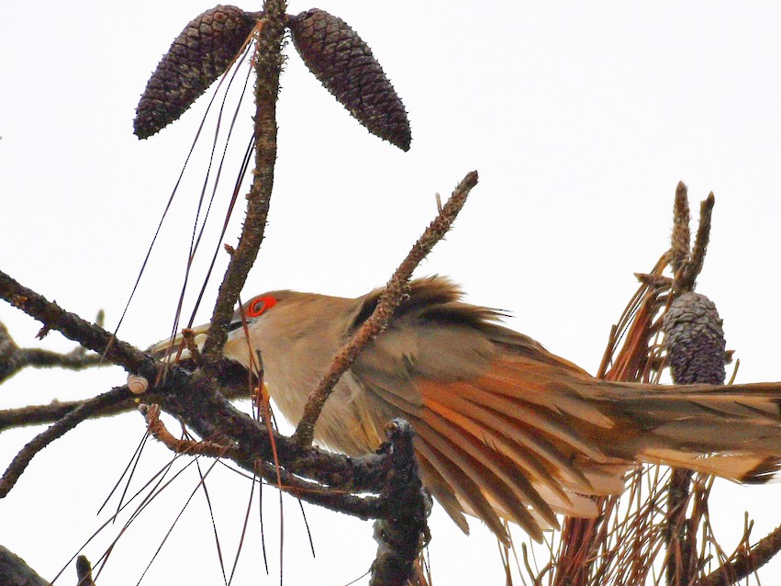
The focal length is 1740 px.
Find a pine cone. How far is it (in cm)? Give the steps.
Pixel: (351, 73)
Edge pixels: (301, 13), (408, 147)
Size in pixels = sqrt((408 - 301)^2 + (147 - 13)^2) = 171 px
Physical size: about 8.1 cm
Distance from the camera = focal length * physical size / size in pixels = 1740 * 8.1 / 171 = 82.4 cm
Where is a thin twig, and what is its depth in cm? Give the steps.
Pixel: (381, 309)
Edge pixels: (295, 438), (475, 172)
Size in pixels = sqrt((475 - 295)^2 + (438 - 172)^2) = 321 px
Physical size: about 15.1 cm
Distance from the camera = focal length * physical size / size in pixels = 1740 * 15.1 / 321 = 81.9 cm
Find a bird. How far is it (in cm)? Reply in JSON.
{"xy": [558, 409], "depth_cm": 110.5}
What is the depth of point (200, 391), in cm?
78.6
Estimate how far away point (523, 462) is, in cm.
112.4
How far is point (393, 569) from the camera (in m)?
0.95
